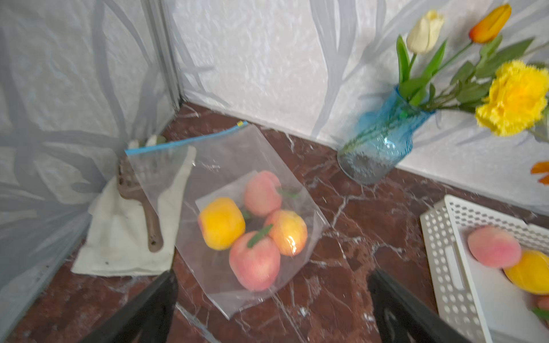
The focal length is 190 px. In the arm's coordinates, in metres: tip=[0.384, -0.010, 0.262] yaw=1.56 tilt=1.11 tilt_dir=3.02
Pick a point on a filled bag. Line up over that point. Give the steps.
Filled bag: pixel (213, 160)
Where the gripper would land: (239, 306)
Error right in the image: about -0.082 m
Error up in the image: about 0.252 m
Image right, in the arm's axes = (cos(yaw), sin(yaw)) = (cos(1.56), sin(1.56)) = (0.011, 1.000)
Image up, in the arm's axes = (-sin(yaw), cos(yaw)) = (-1.000, 0.011)
Move = error right * image right + error up * image up = -0.082 * (0.011, 1.000) + 0.252 * (-1.000, 0.011) = (-0.253, -0.079) m
Goal = tip + move = (0.384, -0.010) + (-0.253, -0.079) = (0.131, -0.089) m
Distance to move = sqrt((-0.253)^2 + (-0.079)^2) = 0.265 m
Lined up to begin with (within 0.02 m)? 0.265 >= 0.02, so no
